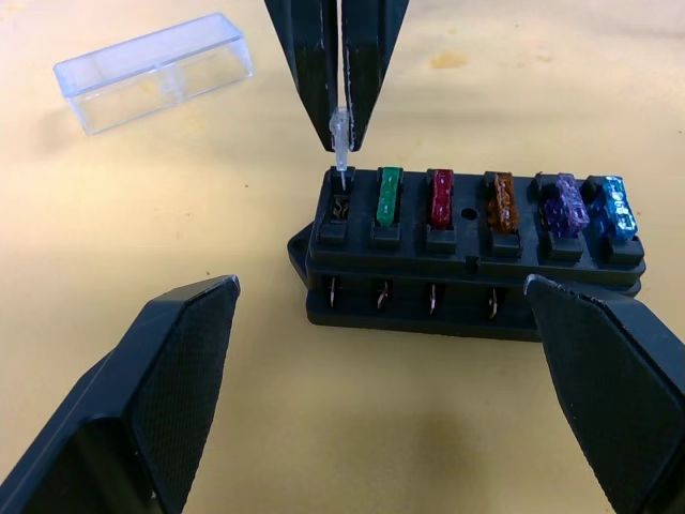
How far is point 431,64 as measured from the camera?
0.221 m

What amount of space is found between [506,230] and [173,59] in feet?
0.604

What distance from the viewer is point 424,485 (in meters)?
0.102

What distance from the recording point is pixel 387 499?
0.333 ft

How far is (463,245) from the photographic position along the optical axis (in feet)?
0.383

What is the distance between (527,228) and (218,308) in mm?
87

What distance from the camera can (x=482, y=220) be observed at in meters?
0.122

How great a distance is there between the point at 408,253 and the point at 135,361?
0.076m

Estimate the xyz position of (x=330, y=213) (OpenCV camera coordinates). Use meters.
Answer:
(-0.003, -0.013, 0.126)

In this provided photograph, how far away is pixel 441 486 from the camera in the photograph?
0.334 feet

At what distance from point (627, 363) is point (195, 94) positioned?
222 mm

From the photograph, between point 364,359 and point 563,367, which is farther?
point 364,359

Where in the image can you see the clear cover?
(155, 71)

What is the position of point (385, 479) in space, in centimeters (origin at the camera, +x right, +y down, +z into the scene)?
(1.1, 5.6, 10.4)

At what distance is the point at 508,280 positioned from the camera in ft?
0.379

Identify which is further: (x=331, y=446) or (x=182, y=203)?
(x=182, y=203)

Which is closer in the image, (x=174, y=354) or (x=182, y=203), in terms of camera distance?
(x=174, y=354)

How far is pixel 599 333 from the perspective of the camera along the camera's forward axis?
0.072 metres
